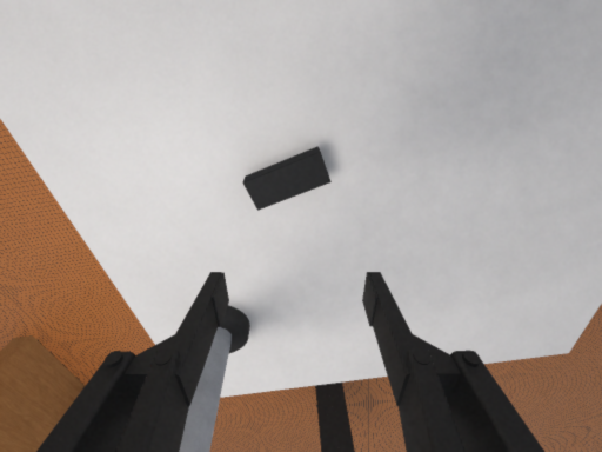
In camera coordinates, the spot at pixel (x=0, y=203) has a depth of 109.9 cm.
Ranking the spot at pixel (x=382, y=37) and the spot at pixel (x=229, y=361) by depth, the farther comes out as the spot at pixel (x=229, y=361).
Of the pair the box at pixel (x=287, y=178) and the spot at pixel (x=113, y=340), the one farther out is the spot at pixel (x=113, y=340).
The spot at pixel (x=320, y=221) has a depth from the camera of 30.3 cm.
